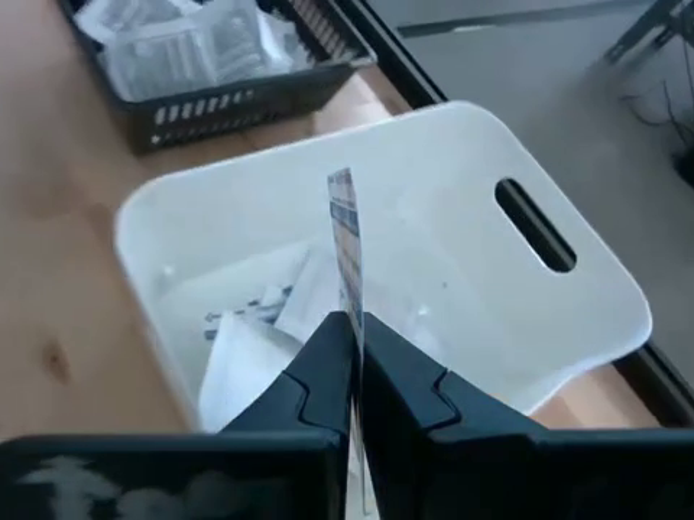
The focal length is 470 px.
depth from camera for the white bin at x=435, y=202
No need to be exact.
Approximately 28 centimetres.
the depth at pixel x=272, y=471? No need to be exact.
Approximately 4 centimetres.
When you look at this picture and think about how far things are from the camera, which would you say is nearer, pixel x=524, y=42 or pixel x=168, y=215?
Pixel x=168, y=215.
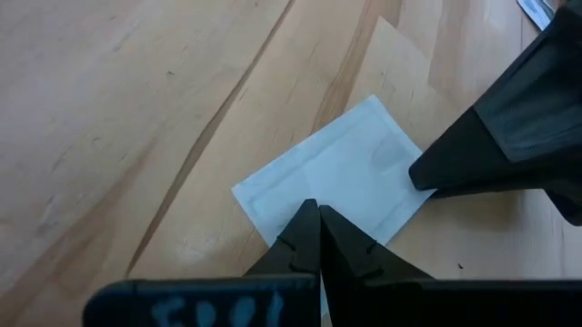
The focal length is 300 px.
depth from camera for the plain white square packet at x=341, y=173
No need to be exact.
Approximately 12 centimetres.
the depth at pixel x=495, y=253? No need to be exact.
Approximately 14 centimetres.
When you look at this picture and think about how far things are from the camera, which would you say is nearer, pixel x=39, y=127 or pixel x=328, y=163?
Pixel x=39, y=127.
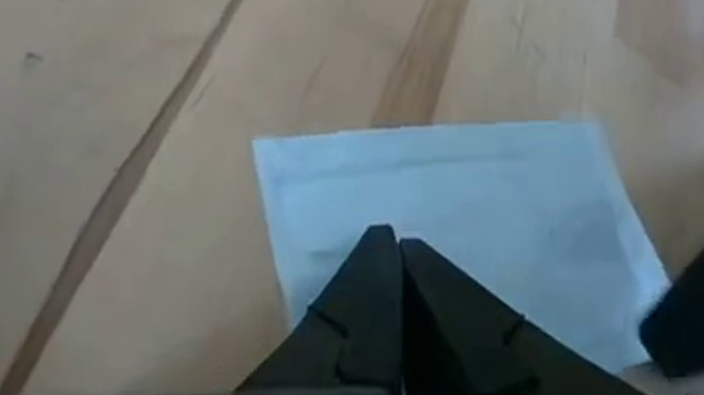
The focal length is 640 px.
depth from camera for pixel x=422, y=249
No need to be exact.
Approximately 10 centimetres.
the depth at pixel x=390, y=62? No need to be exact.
Approximately 13 centimetres.
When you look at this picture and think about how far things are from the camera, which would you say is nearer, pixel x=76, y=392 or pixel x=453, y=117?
Pixel x=76, y=392.
